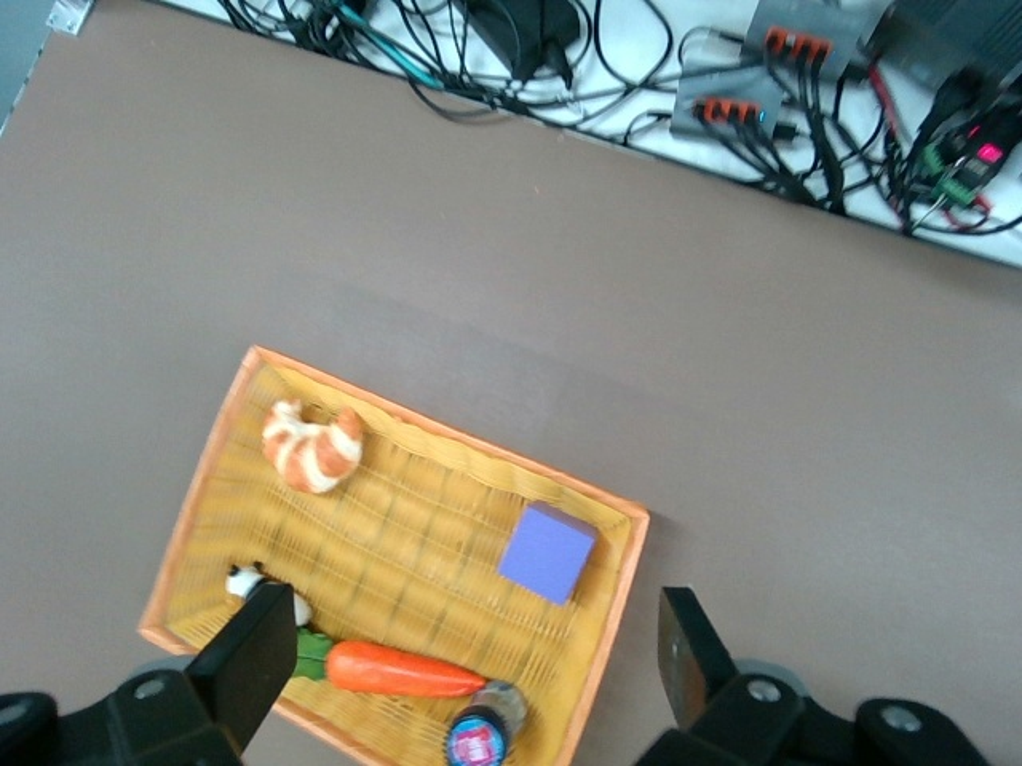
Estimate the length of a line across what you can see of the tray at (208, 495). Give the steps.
Physical size ≈ 39.9 cm
Opposite edges: (189, 490), (612, 647)
Apparent size = √((612 - 189)² + (647 - 490)²) = 451 px
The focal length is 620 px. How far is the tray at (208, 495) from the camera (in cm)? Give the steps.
Distance = focal length · physical size / apparent size = 620 · 39.9 / 451 = 54.9 cm
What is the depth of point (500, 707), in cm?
49.6
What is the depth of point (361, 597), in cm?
58.0
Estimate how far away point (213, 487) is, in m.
0.576
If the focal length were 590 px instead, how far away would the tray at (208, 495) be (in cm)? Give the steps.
Distance = focal length · physical size / apparent size = 590 · 39.9 / 451 = 52.2 cm
